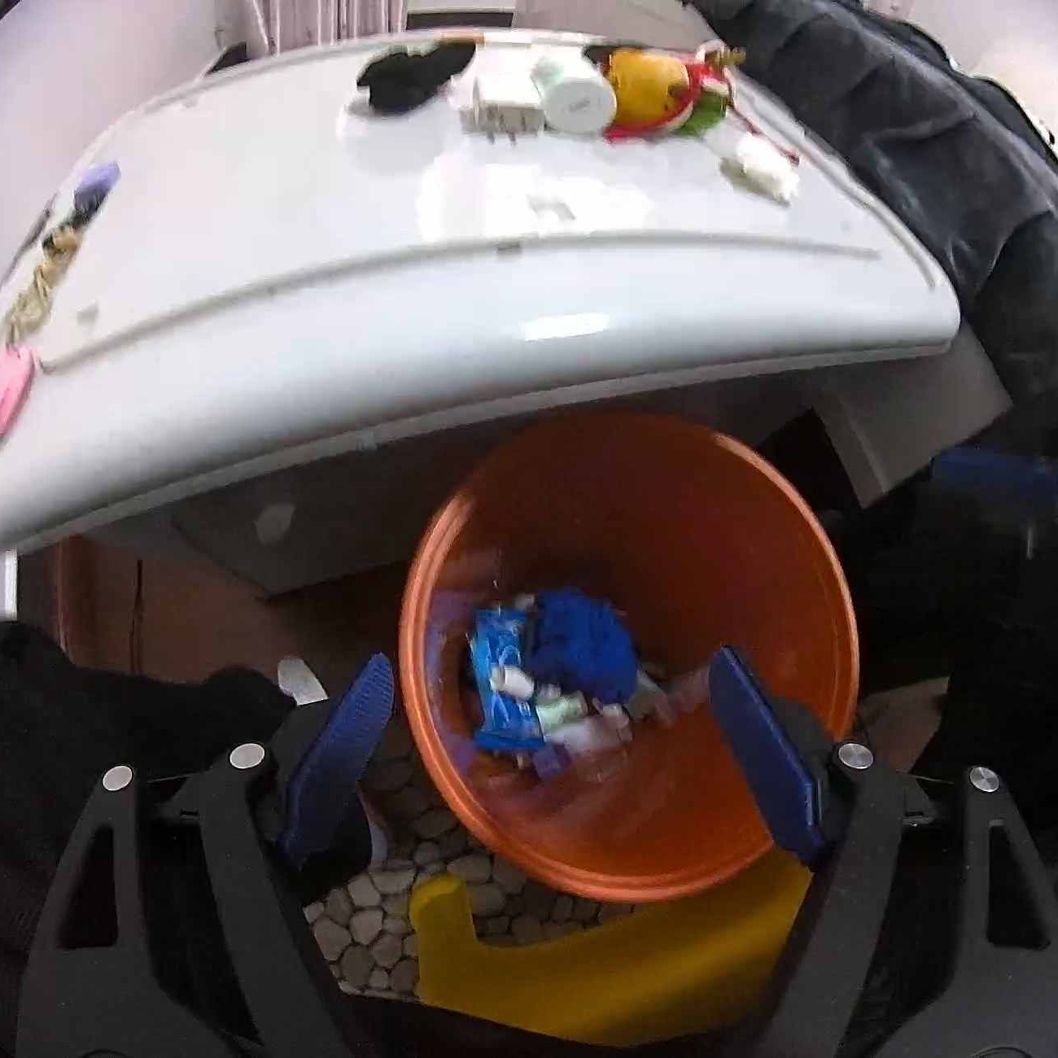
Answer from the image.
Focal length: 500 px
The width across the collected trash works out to 0.130 metres.
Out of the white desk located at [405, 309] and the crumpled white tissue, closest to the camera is the white desk.
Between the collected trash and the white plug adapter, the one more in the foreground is the white plug adapter.
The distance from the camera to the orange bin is 0.267 metres.
